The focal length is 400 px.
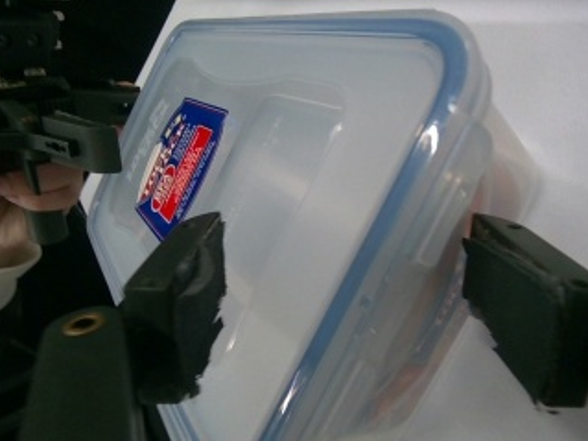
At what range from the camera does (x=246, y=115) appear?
0.13m

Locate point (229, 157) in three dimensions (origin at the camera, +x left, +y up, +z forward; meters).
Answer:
(0.021, 0.020, 0.131)

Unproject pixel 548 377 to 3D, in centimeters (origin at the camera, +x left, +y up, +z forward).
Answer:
(-4.2, -2.6, 6.4)

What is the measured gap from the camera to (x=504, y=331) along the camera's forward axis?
75 millimetres

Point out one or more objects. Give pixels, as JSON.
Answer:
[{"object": "container", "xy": [308, 183]}]

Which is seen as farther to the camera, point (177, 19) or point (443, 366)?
point (177, 19)

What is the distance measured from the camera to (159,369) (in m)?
0.07

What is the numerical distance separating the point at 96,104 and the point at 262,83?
0.17 m

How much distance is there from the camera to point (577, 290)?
5.9 centimetres

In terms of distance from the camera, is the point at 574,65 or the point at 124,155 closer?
the point at 574,65

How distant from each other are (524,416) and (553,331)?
2.84 inches

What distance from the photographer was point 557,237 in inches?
4.78

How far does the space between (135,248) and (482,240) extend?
0.432ft

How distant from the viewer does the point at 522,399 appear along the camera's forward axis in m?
0.12

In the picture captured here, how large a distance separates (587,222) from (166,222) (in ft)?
0.45

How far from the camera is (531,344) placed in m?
0.07

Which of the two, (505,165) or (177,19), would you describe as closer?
(505,165)

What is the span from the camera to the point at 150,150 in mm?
180
